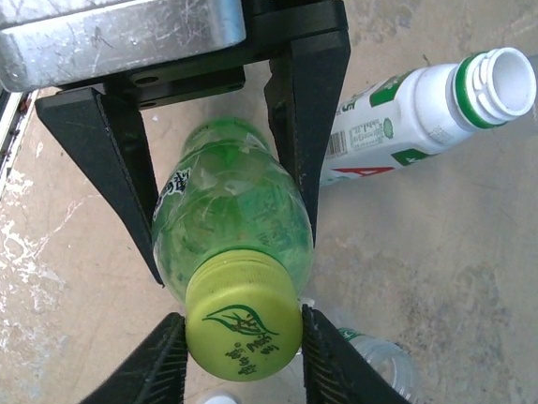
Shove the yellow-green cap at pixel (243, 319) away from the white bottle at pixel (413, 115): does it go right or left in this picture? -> Left
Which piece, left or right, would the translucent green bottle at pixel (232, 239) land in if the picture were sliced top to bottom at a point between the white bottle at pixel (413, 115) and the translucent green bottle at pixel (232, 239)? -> Left
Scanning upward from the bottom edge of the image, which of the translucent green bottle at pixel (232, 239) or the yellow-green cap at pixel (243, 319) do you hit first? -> The yellow-green cap
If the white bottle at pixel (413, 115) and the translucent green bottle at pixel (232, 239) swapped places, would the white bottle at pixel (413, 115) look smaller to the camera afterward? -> No
